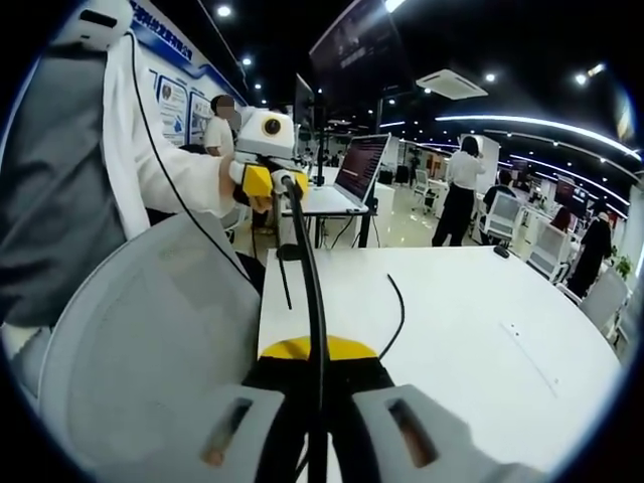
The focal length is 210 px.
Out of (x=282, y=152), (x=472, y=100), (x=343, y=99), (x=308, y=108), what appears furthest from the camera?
(x=472, y=100)

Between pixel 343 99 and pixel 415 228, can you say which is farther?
pixel 415 228

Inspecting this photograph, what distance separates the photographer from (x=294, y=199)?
15.0cm

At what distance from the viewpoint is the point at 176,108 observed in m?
1.51

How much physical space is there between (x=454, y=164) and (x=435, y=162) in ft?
10.56

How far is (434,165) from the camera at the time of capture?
482.9cm

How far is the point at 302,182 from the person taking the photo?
0.20 metres

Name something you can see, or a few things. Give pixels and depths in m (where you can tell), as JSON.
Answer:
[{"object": "laptop", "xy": [357, 167], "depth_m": 0.718}, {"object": "cable", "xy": [313, 292]}]

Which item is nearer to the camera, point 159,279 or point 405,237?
point 159,279

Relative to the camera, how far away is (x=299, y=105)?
117.1cm

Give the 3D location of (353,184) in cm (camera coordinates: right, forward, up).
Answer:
(11.1, 72.2, 20.4)

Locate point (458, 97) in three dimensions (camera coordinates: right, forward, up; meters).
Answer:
(2.365, 2.450, 2.532)

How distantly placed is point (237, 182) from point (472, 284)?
2.250 ft

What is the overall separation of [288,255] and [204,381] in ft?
1.48

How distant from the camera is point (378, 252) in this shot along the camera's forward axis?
71.5 cm

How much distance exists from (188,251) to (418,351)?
43.6 centimetres

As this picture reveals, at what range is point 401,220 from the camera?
370.1cm

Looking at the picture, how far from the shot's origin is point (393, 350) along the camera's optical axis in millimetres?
337
